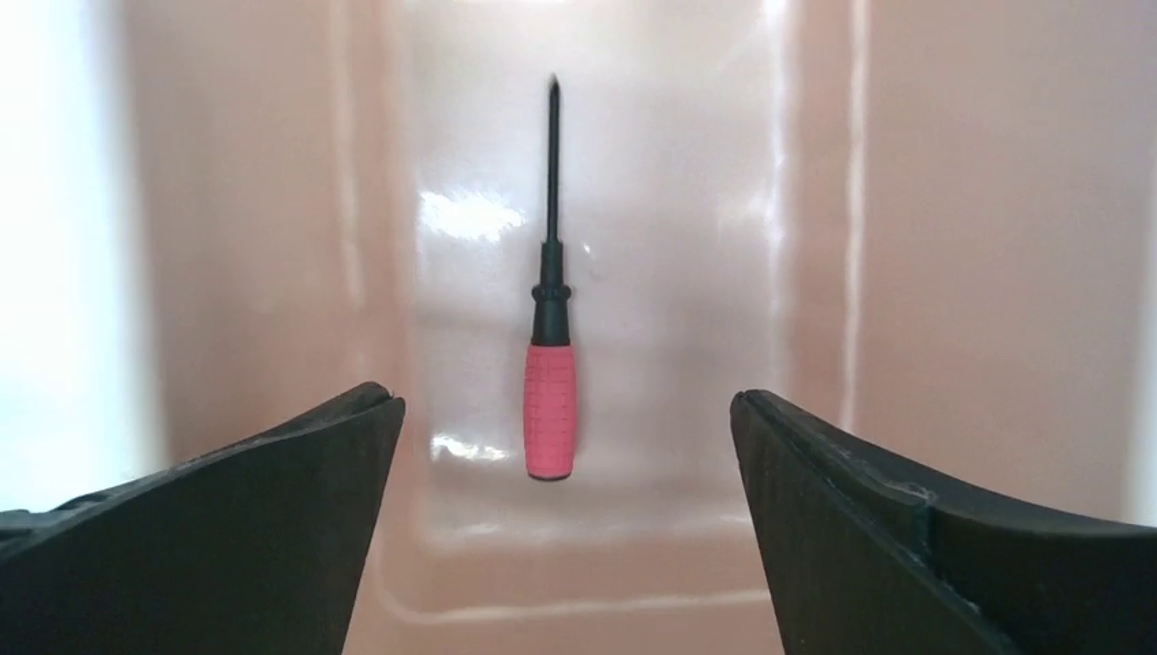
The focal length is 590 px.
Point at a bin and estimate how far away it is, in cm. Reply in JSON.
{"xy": [957, 273], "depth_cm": 17.6}
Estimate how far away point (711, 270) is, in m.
0.248
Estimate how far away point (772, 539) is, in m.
0.120
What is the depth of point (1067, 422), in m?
0.143
